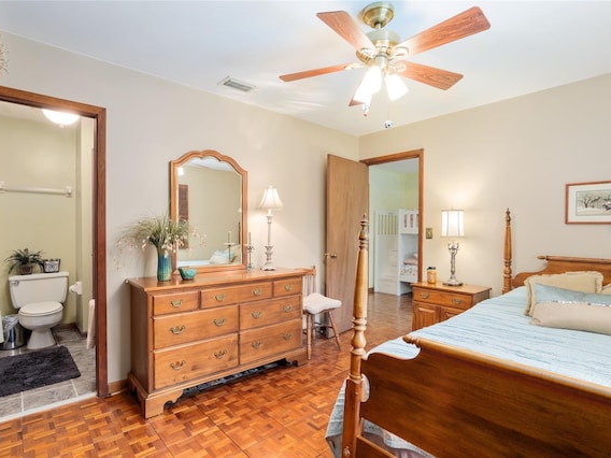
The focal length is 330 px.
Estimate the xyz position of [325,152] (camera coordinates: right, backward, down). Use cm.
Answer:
(25, -408, -96)

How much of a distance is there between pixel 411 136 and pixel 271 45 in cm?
226

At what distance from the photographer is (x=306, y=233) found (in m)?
3.86

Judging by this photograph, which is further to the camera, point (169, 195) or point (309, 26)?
point (169, 195)

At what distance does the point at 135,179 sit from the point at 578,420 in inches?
113

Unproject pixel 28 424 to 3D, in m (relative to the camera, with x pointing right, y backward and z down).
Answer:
(-1.80, -2.10, 1.27)

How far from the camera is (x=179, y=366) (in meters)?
2.32

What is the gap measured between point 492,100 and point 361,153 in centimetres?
165

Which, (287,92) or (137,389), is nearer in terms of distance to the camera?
(137,389)

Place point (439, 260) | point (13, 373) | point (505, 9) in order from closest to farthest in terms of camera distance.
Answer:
point (505, 9)
point (13, 373)
point (439, 260)

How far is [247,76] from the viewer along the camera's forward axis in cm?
274

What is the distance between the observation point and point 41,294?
12.1 ft

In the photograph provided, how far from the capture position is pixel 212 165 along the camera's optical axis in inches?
121

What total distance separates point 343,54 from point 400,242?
4752 millimetres

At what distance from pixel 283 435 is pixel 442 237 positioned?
8.58 feet

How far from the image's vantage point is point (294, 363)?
3.07m

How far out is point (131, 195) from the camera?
2.61 m

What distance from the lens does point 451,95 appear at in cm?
310

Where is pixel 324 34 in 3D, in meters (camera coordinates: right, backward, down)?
(0.12, -2.11, -1.26)

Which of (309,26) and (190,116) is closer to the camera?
(309,26)

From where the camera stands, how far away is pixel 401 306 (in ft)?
17.8

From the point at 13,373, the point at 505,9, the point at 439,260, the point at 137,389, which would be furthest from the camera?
the point at 439,260

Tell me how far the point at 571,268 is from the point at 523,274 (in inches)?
14.3
